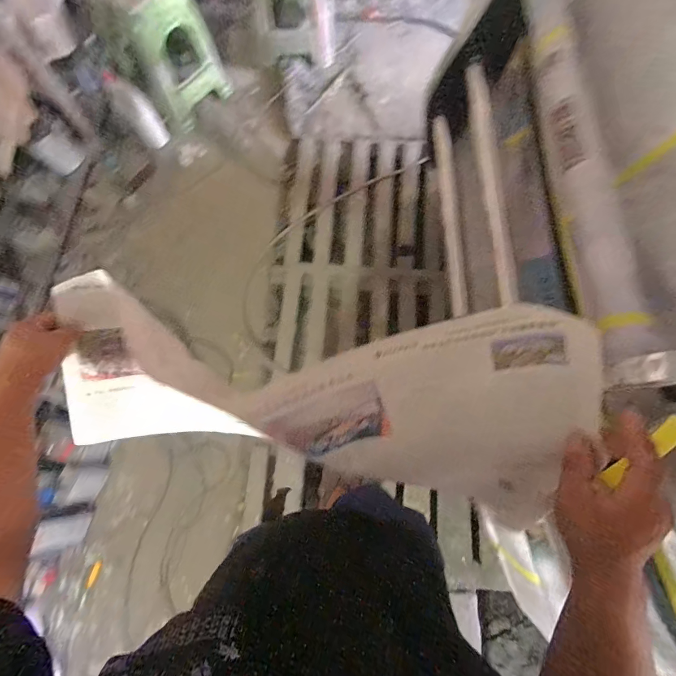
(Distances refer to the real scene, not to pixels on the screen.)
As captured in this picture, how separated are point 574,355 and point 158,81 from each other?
2.206m

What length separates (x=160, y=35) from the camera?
1.592 metres

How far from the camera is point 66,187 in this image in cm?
164.5

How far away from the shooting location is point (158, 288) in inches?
68.73

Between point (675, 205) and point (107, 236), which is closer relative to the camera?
point (675, 205)

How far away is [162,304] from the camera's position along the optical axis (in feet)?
5.707

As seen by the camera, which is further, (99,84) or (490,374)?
(99,84)

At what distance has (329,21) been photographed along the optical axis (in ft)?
6.238

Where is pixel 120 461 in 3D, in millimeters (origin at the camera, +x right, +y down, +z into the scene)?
(-838, 478, 1383)

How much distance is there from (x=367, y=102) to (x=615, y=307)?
1992 millimetres

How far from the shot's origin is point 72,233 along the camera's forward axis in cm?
167.1

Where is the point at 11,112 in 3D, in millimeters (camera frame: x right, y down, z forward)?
(-1250, -865, 1374)

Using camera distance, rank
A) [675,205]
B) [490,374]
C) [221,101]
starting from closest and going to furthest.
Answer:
[490,374] → [675,205] → [221,101]

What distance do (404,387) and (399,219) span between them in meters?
1.478

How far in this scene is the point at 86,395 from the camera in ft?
1.784

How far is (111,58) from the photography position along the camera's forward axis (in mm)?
1821

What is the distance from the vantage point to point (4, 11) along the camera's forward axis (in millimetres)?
1417

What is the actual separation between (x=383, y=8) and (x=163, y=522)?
2.922m

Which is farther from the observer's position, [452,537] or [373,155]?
[373,155]

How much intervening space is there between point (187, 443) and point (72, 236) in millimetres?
1127

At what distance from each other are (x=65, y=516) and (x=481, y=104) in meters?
1.771

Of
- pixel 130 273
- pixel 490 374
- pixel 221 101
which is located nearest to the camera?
pixel 490 374

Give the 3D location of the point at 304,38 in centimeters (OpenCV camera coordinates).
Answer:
(-17.5, -157.0, 187.9)
